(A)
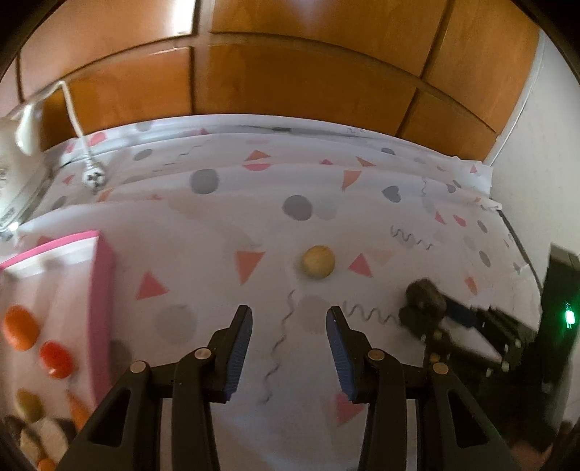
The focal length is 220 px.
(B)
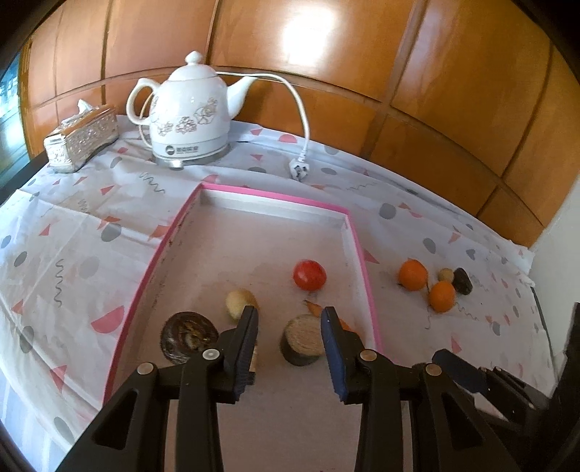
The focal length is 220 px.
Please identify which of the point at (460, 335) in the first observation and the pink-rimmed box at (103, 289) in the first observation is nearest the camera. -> pink-rimmed box at (103, 289) in the first observation
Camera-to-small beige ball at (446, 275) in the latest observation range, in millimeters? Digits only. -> 267
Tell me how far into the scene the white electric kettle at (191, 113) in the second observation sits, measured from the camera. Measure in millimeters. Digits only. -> 261
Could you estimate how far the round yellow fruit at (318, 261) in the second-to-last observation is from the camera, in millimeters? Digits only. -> 174
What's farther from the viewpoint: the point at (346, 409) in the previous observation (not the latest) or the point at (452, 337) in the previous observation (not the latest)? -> point at (452, 337) in the previous observation (not the latest)
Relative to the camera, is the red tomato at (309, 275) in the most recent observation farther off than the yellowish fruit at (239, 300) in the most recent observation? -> Yes.
